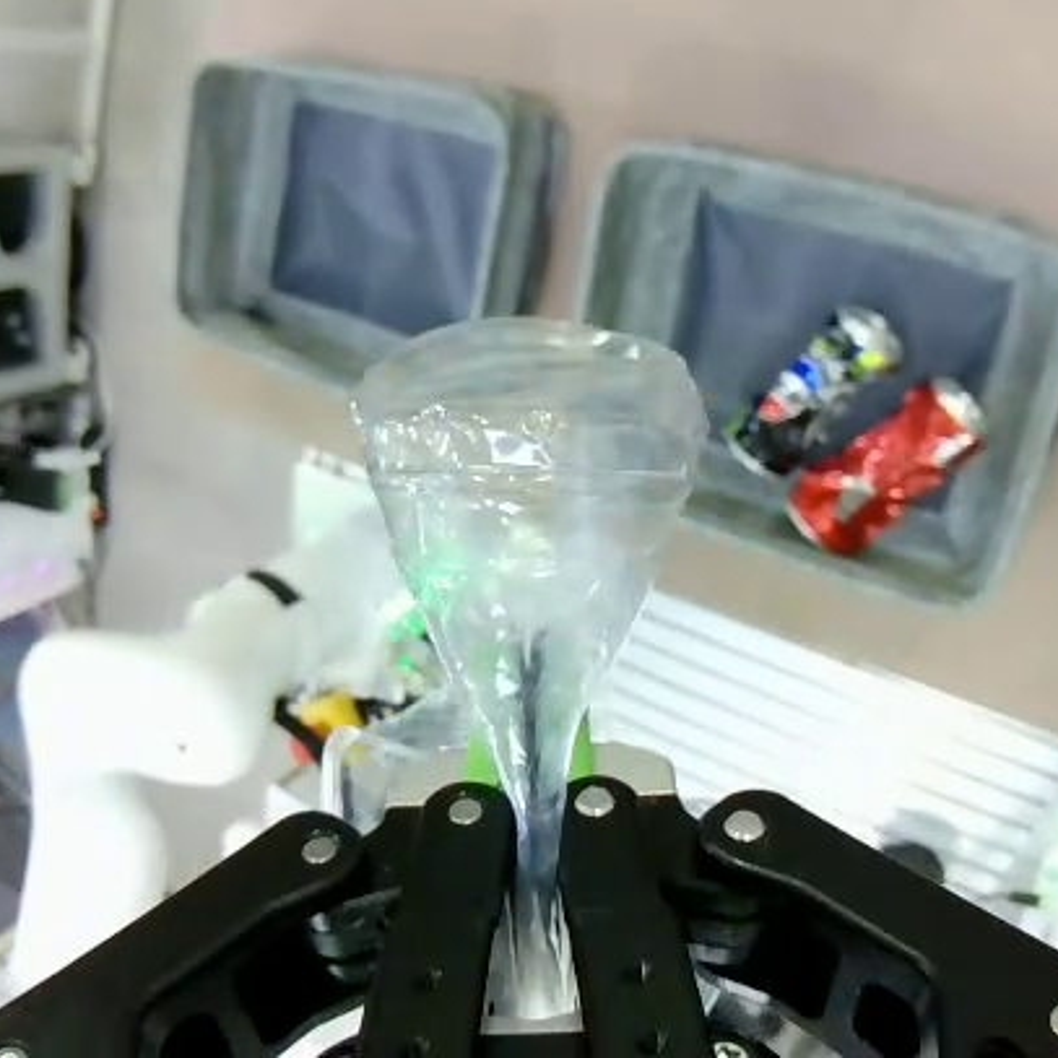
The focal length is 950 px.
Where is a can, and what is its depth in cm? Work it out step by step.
Pixel: (773, 440)
Edge pixels: (745, 463), (885, 320)
Size in the image = √((885 - 745)² + (463 - 320)²) = 200 px
Actual size ≈ 12.3 cm
Distance from the camera = focal length · actual size / size in the image = 950 · 12.3 / 200 = 58.4 cm
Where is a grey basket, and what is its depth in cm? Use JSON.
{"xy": [362, 211], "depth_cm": 72.1}
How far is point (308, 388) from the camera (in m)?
0.795
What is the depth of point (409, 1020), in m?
0.076
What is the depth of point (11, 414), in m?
2.410
